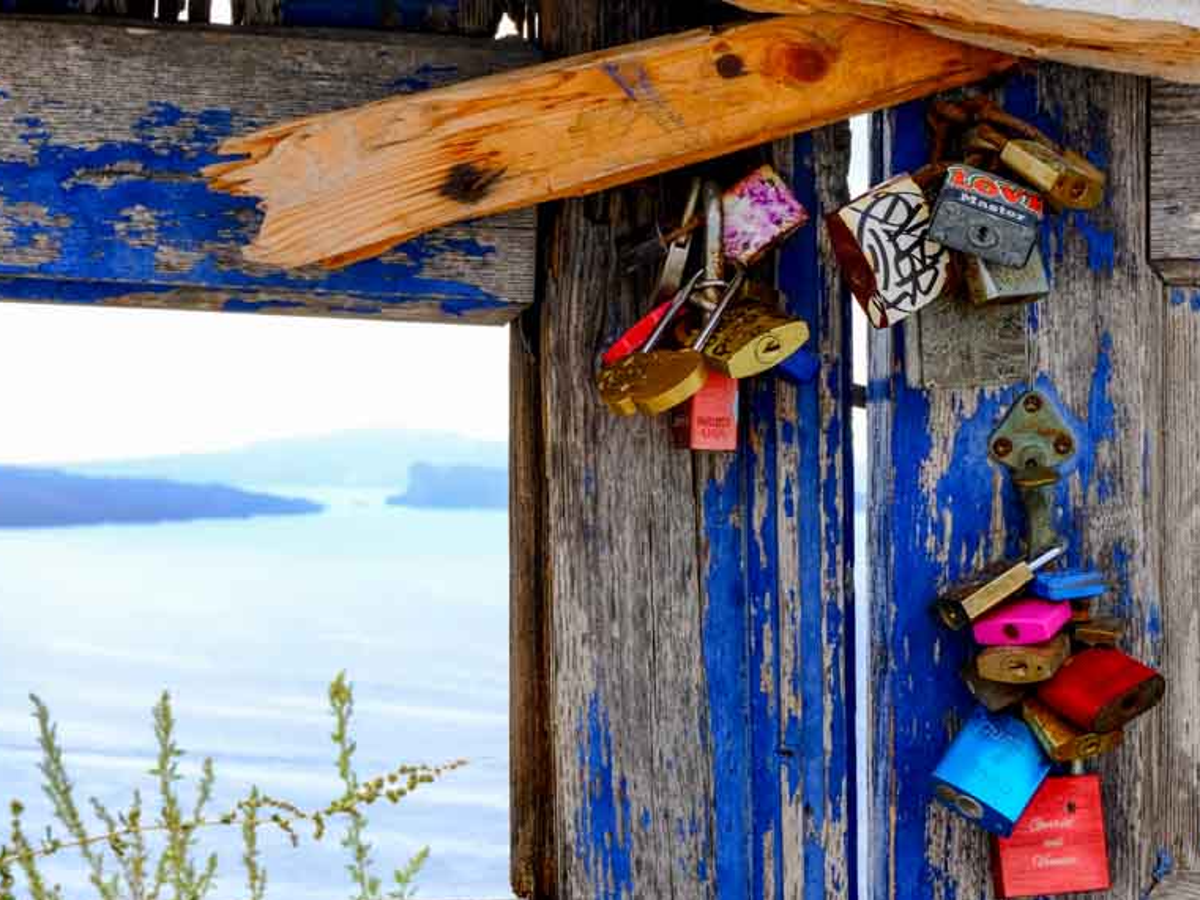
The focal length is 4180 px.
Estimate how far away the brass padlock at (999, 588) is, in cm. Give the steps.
Opposite edges: (935, 612), (1061, 554)
Real size ≈ 5.6 cm
Size in the image = √((1061 - 935)² + (612 - 554)²) = 139 px
Distance from the camera = focal length × real size / size in the image = 4180 × 5.6 / 139 = 168.4 cm
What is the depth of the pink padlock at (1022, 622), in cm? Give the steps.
Opposite edges: (974, 622), (1069, 622)
Real size ≈ 3.8 cm
Size in the image = 1069 - 974 = 95 px
Distance from the camera = focal length × real size / size in the image = 4180 × 3.8 / 95 = 167.2 cm
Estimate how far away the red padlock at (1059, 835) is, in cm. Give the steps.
Opposite edges: (1052, 776), (1052, 896)
Real size ≈ 4.9 cm
Size in the image = 896 - 776 = 120 px
Distance from the camera = focal length × real size / size in the image = 4180 × 4.9 / 120 = 170.7 cm
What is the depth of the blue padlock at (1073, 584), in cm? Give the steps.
Opposite edges: (1030, 585), (1108, 585)
Real size ≈ 3.1 cm
Size in the image = 1108 - 1030 = 78 px
Distance from the camera = focal length × real size / size in the image = 4180 × 3.1 / 78 = 166.1 cm
